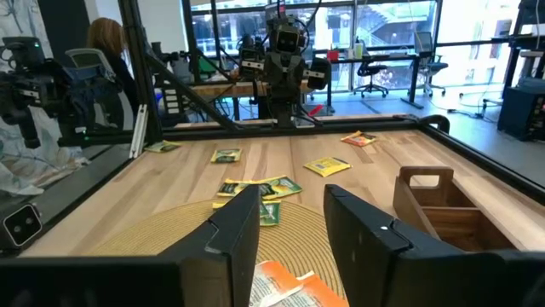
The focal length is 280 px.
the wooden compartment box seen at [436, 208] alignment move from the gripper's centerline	Right 7.2 in, down 4.6 in
